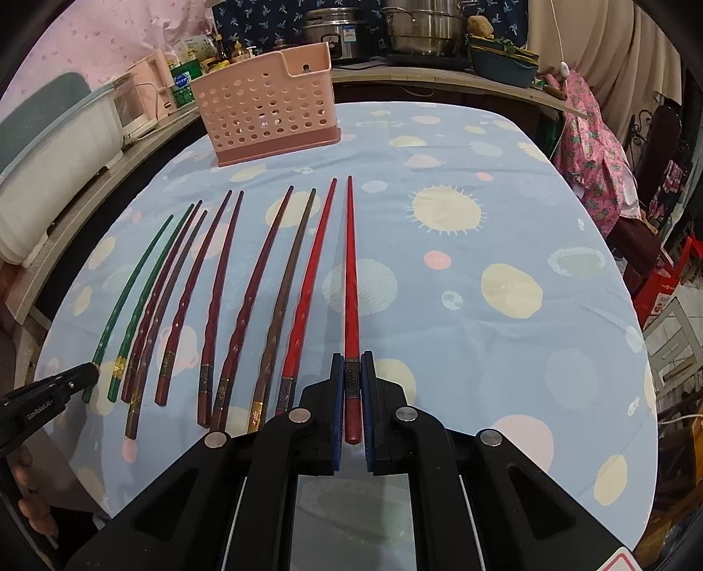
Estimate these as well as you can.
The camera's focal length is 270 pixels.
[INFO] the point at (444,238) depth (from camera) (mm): 196
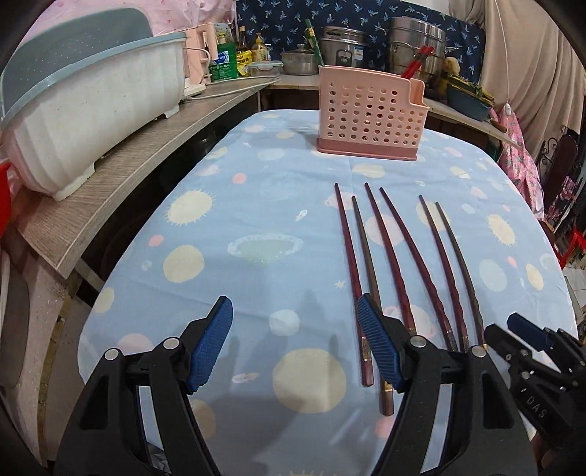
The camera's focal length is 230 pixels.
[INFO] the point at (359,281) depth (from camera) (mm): 192
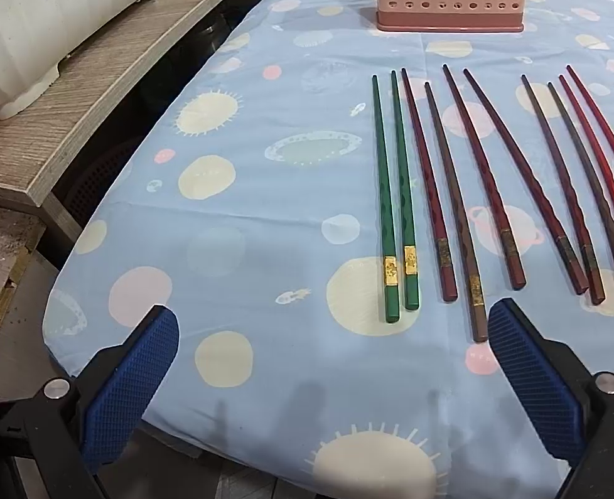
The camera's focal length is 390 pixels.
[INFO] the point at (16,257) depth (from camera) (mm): 297
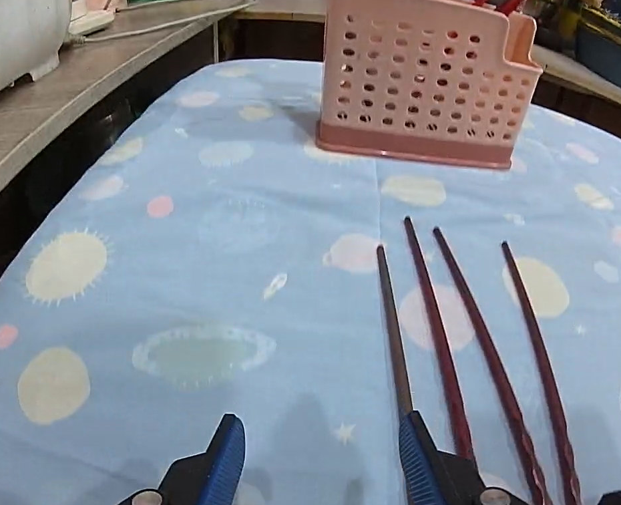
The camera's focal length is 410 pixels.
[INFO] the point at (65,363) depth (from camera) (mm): 191
